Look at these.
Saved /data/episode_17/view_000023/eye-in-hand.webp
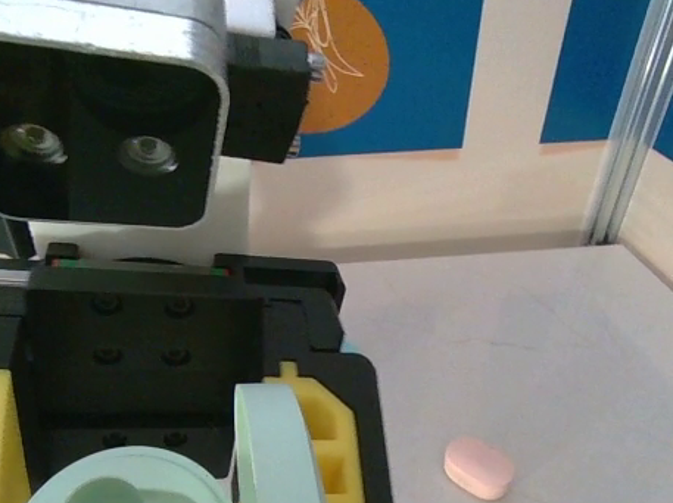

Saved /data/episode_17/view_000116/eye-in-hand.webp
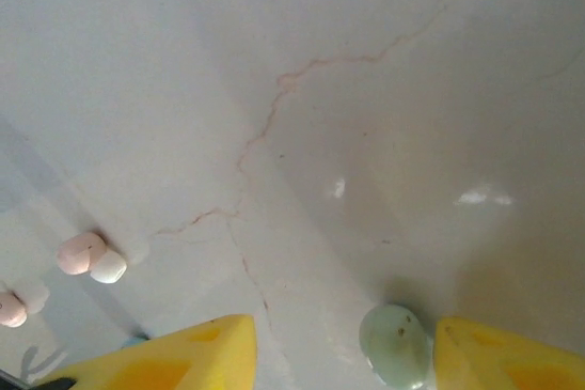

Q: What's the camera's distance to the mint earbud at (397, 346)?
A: ~9.6 centimeters.
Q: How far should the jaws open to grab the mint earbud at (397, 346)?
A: ~1.6 centimeters.
